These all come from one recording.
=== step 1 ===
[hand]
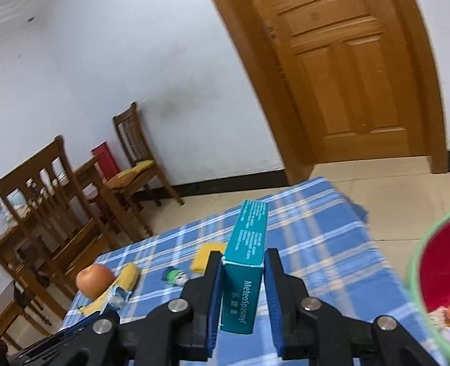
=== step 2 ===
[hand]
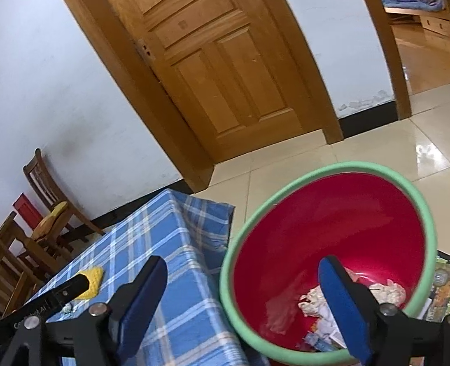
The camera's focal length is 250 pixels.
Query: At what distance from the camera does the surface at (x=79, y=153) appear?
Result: 161 centimetres
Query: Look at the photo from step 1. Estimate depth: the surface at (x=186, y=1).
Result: 121 centimetres
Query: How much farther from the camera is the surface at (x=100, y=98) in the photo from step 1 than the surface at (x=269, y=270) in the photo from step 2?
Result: 171 centimetres
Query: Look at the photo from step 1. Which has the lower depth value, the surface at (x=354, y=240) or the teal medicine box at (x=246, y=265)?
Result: the teal medicine box at (x=246, y=265)
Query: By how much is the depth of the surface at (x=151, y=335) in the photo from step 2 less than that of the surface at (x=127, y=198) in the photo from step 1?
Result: 147 centimetres
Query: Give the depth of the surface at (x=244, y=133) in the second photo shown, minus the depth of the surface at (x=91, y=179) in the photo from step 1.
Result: 28 centimetres
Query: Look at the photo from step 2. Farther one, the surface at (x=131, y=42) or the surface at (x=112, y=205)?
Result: the surface at (x=112, y=205)
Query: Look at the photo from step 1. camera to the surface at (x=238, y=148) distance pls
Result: 165 centimetres
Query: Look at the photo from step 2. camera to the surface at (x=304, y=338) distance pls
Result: 34 centimetres
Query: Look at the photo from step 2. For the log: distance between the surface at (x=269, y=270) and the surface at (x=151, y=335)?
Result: 19 centimetres
